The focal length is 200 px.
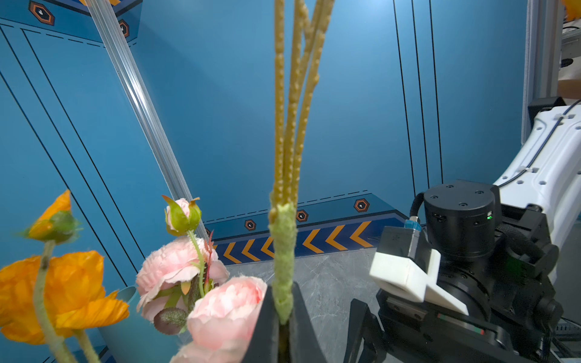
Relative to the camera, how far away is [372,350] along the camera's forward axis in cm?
22.4

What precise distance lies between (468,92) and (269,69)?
50.6 cm

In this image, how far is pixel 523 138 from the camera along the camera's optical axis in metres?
0.50

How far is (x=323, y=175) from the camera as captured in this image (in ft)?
2.08

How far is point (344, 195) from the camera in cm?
64.3

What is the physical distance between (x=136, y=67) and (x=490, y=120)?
3.296ft

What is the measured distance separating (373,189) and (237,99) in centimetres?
48.3

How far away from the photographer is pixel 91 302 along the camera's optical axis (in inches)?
4.80

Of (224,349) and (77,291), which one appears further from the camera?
(77,291)

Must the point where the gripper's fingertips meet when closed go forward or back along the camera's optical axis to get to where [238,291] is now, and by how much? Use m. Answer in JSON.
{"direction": "forward", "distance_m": 0.023}

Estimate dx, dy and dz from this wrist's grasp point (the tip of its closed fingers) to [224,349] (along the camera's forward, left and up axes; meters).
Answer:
(0.003, 0.027, -0.026)

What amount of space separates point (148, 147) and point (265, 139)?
0.40 m

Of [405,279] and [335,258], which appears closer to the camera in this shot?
[405,279]

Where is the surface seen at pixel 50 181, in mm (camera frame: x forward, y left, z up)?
(434, 498, -7)

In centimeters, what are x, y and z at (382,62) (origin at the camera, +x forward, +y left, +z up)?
(51.1, -25.0, 27.1)

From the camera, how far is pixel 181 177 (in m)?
0.73

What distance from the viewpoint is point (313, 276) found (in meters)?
0.58

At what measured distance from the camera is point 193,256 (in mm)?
174

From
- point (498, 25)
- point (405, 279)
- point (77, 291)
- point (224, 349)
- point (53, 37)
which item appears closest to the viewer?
point (224, 349)

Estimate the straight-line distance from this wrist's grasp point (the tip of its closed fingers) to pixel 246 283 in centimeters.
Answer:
3.5

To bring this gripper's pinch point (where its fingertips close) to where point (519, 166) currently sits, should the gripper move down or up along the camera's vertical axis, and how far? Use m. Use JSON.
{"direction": "up", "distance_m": 0.065}

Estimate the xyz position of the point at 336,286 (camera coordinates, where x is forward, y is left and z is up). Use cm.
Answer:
(52.7, -13.7, -26.4)

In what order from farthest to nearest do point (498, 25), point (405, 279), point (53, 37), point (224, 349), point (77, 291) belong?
1. point (53, 37)
2. point (498, 25)
3. point (405, 279)
4. point (77, 291)
5. point (224, 349)

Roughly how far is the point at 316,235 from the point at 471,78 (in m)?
0.58

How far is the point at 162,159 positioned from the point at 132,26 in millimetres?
377

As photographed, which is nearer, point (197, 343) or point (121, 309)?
point (197, 343)

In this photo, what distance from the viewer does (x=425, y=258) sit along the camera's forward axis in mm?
165
